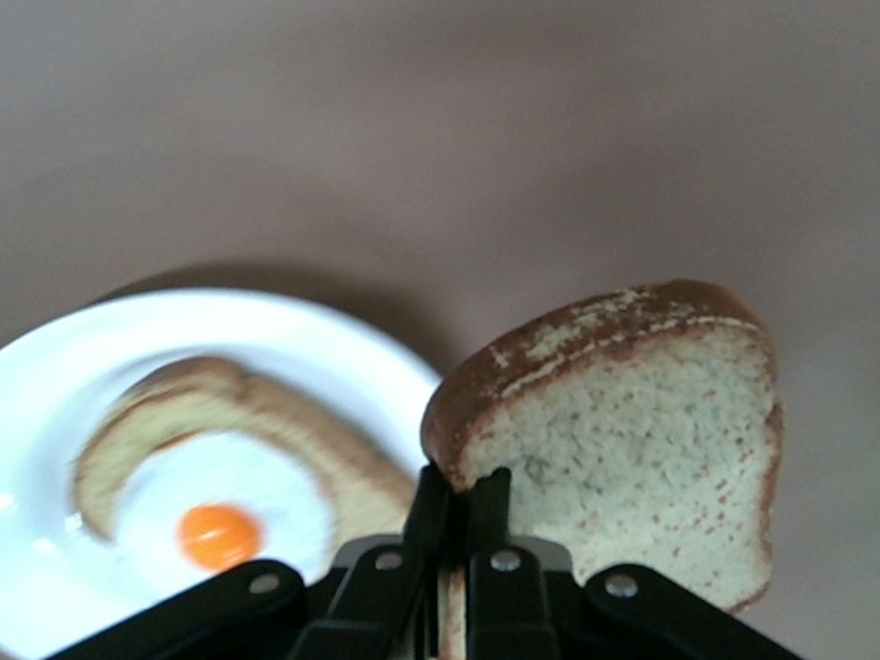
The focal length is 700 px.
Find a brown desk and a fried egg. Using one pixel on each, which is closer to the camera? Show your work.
Brown desk: at (510, 33), depth: about 26.9 cm
Fried egg: at (220, 514), depth: about 29.7 cm
Compare the depths: 26.9 < 29.7
Closer to the camera: brown desk
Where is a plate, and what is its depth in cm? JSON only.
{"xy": [13, 414], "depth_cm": 26.9}
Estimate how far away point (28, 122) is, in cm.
24.8
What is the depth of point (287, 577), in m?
0.11
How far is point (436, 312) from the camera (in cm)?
31.5
